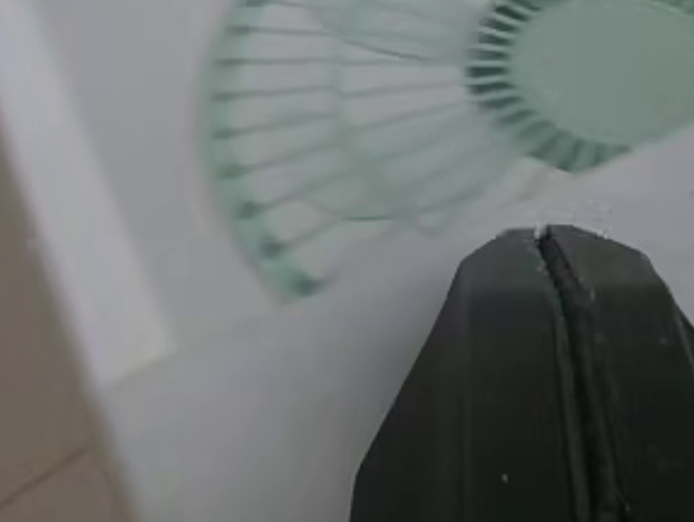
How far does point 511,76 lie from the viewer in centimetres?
12.3

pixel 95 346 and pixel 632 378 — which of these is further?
pixel 95 346

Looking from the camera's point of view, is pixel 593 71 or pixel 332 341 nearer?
pixel 332 341

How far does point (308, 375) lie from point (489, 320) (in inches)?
1.11

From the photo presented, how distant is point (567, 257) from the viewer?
0.298 ft

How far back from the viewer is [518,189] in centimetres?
11.4

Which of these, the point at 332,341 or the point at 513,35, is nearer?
the point at 332,341

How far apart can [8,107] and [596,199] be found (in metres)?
0.08

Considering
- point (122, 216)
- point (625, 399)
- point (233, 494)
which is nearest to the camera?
point (625, 399)

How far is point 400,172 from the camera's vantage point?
0.379 ft

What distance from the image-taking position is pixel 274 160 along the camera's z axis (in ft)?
0.39

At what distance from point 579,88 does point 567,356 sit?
0.06 metres

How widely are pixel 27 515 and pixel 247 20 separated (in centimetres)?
10.6

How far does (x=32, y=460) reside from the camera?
0.20 meters

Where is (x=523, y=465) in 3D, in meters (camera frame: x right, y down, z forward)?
(0.012, 0.013, 0.062)

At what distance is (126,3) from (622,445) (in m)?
0.10

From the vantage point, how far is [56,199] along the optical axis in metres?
0.12

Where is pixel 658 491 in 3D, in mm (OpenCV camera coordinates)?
(20, 15, 60)

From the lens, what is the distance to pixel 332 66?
127 millimetres

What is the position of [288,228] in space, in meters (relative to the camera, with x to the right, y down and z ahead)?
(-0.006, -0.004, 0.112)

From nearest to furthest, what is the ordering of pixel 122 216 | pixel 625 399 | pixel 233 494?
pixel 625 399 < pixel 233 494 < pixel 122 216

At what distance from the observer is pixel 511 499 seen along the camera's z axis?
60 millimetres

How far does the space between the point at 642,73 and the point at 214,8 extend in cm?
6.0
